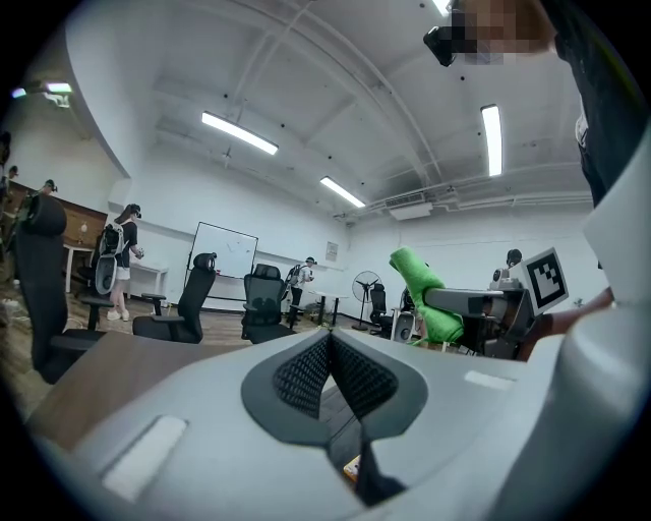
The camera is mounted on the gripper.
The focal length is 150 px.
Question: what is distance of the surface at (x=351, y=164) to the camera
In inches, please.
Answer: 111.9 in.

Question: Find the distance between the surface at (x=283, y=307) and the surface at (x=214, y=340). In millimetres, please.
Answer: 2019 mm.

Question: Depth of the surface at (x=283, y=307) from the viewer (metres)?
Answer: 3.569 m.

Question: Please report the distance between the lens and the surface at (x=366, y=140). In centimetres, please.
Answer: 225.9 cm.

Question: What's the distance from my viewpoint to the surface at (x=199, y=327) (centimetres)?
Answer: 101.6 cm.

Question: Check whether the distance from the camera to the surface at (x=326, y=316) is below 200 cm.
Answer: No.

